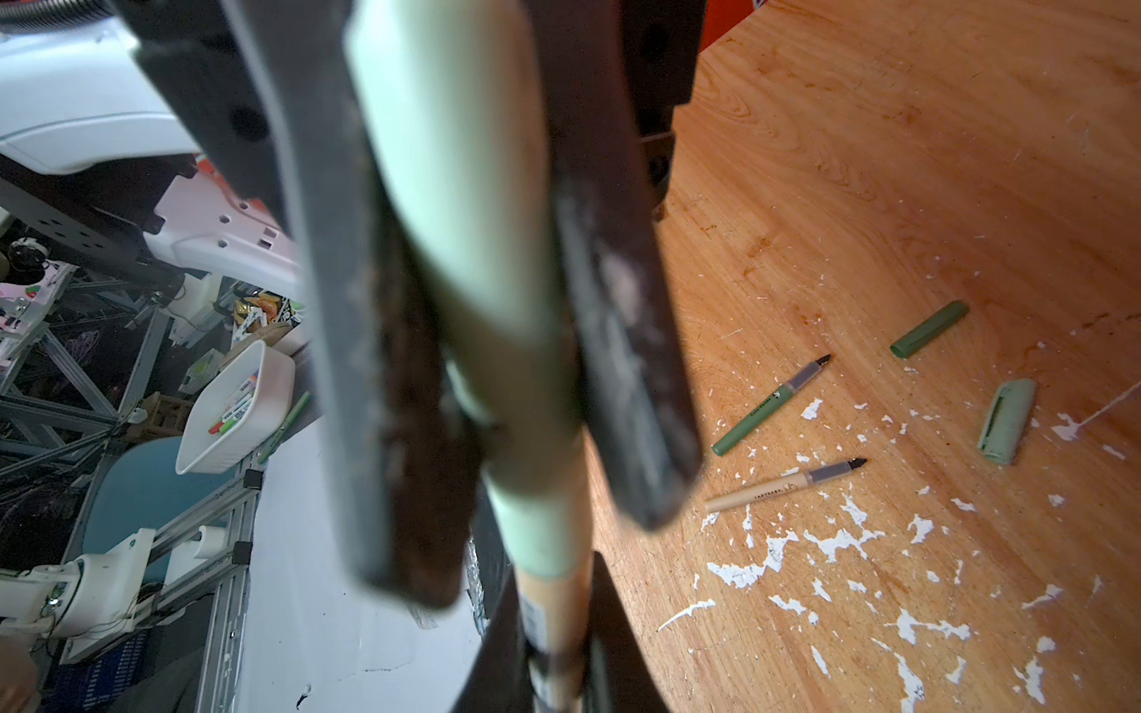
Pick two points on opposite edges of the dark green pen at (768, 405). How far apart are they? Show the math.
Physical span ≈ 12.4 cm
Endpoints: (715, 454), (827, 354)
Span in pixels = √((827 - 715)² + (454 - 354)²) = 150 px
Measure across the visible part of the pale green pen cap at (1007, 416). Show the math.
Physical span ≈ 5.8 cm
Endpoints: (991, 460), (1021, 379)
Span in pixels = √((1021 - 991)² + (460 - 379)²) = 86 px
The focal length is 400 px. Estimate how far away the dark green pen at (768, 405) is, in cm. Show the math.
Depth = focal length · physical span / span in pixels = 400 · 12.4 / 150 = 33.1 cm
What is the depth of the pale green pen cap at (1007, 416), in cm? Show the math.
Depth = focal length · physical span / span in pixels = 400 · 5.8 / 86 = 27.0 cm
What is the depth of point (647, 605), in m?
0.333
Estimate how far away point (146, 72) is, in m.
0.064
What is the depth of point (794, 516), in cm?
31.2
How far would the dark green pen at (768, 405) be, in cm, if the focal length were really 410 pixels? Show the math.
Depth = focal length · physical span / span in pixels = 410 · 12.4 / 150 = 33.9 cm
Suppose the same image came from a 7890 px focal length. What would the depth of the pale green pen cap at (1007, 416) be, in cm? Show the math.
Depth = focal length · physical span / span in pixels = 7890 · 5.8 / 86 = 532.1 cm
